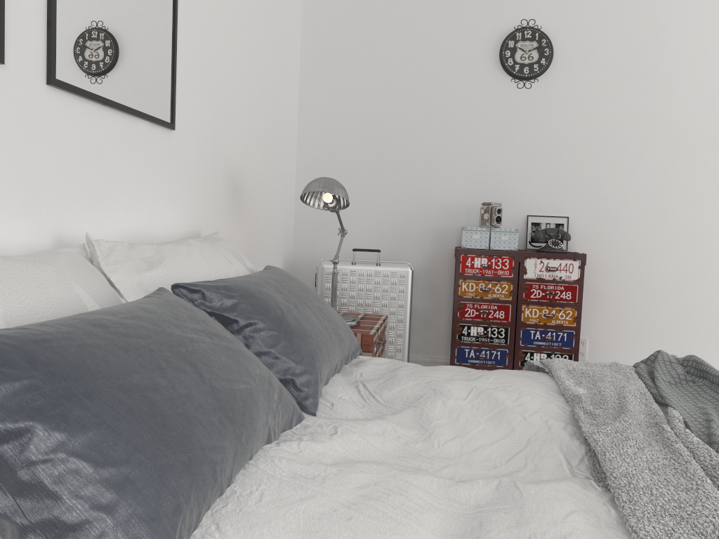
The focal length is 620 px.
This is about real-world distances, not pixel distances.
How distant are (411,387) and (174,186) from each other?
1.17 m

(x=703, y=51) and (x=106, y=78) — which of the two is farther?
(x=703, y=51)

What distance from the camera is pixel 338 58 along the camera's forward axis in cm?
404

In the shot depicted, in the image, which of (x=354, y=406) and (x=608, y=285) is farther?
(x=608, y=285)

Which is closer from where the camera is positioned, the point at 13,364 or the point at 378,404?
the point at 13,364

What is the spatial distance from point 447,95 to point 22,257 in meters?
3.17

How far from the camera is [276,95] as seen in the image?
11.8 ft

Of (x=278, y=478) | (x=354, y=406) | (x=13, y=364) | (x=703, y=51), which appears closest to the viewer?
(x=13, y=364)

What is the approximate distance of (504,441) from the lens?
5.15 feet

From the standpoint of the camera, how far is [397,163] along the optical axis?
403 centimetres

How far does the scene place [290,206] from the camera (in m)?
4.04

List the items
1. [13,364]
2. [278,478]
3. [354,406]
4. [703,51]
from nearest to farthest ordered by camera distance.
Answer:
[13,364], [278,478], [354,406], [703,51]

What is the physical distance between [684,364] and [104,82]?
2103 mm

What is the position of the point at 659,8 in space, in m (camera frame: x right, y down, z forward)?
(1.81, -1.57, 3.75)

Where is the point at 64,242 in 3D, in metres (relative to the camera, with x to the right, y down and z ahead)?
(-0.79, -0.07, 1.68)

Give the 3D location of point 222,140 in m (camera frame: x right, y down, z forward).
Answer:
(-0.61, -0.58, 2.78)

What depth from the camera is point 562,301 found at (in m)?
3.66

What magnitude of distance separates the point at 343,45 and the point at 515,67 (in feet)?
3.62

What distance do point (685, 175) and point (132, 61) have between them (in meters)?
3.26

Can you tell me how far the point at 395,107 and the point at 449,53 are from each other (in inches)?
18.5

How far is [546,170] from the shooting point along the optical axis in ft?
12.8

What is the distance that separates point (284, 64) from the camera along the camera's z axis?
3730mm

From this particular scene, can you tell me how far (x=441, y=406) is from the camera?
1.71 m
